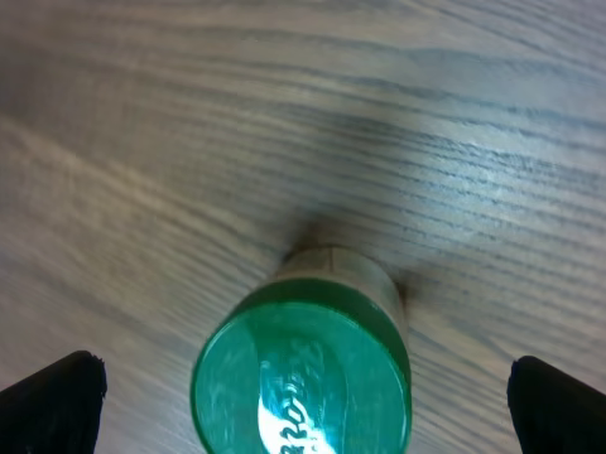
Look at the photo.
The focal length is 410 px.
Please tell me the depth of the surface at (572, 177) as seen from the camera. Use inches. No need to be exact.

7 inches or so.

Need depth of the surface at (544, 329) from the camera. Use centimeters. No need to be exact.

18 centimeters, roughly.

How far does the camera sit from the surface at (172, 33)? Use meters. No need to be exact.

0.20 meters or so.

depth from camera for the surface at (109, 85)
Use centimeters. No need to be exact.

About 21 centimeters from the camera.

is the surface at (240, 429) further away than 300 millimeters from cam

No.

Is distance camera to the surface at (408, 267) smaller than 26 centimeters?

Yes.

